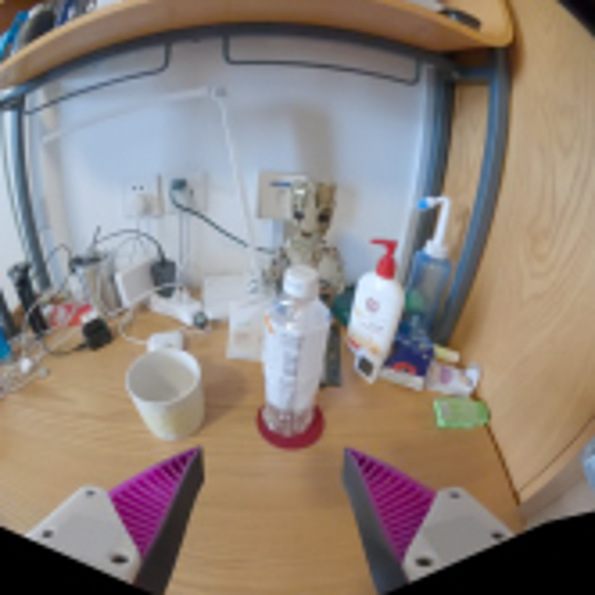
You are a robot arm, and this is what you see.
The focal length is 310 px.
The point at (x=485, y=116) and the wooden desk at (x=245, y=521) are 25 inches apart.
The point at (x=252, y=80) and the white cup at (x=170, y=388) are 20 inches apart.
The point at (x=442, y=134) and the red coaster at (x=292, y=442) are 22 inches apart.
The point at (x=310, y=492) and the point at (x=320, y=148) are 21 inches apart.
The point at (x=514, y=367) and the point at (x=464, y=206) are 11 inches apart.
The distance from the camera to the point at (x=464, y=206) comes out to 18 inches.
Between the red coaster at (x=292, y=442) and the wooden desk at (x=245, y=521), the nearer to the camera turns out to be the wooden desk.
